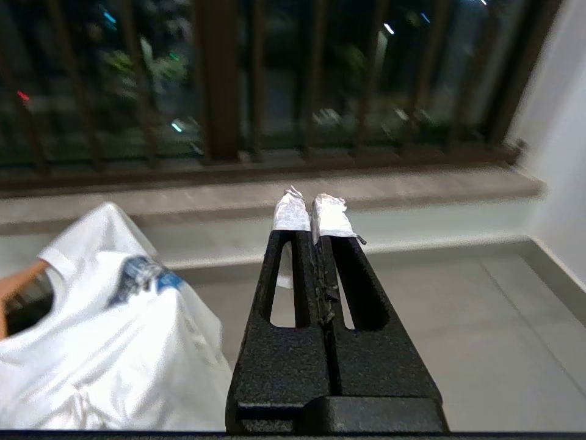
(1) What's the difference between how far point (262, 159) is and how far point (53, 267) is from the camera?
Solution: By about 0.322 meters.
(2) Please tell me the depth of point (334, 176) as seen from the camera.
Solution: Roughly 1.016 meters from the viewpoint.
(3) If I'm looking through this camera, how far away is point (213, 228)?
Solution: Roughly 0.987 meters.
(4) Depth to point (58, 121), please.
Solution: Point (58, 121) sits about 0.867 meters away.
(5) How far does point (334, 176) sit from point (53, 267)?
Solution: 0.655 meters or so.
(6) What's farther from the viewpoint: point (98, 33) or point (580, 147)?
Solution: Point (580, 147) is more distant.
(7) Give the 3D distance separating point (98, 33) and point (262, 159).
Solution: ~0.436 meters
